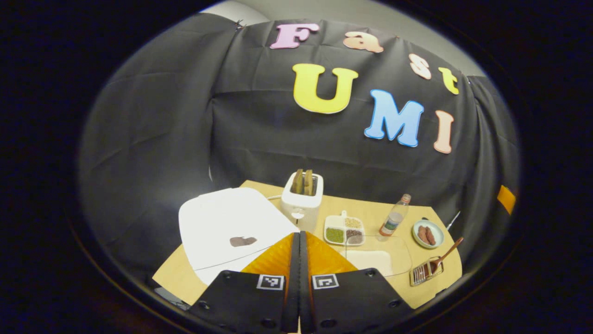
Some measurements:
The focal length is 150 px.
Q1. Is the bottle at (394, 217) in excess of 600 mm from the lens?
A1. no

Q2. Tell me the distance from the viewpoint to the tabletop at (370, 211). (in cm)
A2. 68.6 cm

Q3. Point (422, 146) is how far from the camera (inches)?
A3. 26.4 in

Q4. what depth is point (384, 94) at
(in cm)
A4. 62.7 cm

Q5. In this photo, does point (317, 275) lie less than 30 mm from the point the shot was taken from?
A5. no

